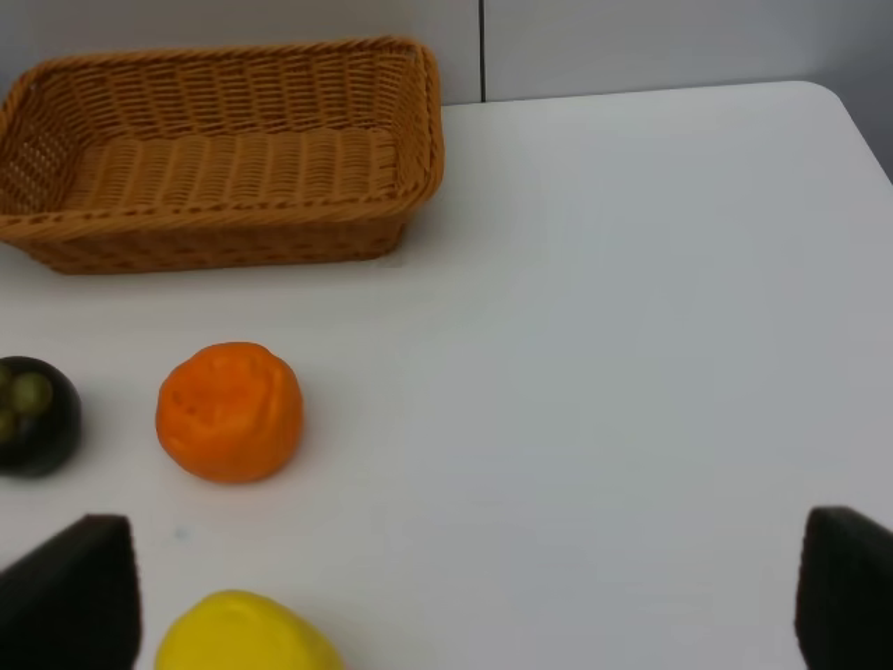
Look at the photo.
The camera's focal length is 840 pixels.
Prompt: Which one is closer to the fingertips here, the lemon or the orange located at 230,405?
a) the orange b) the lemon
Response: b)

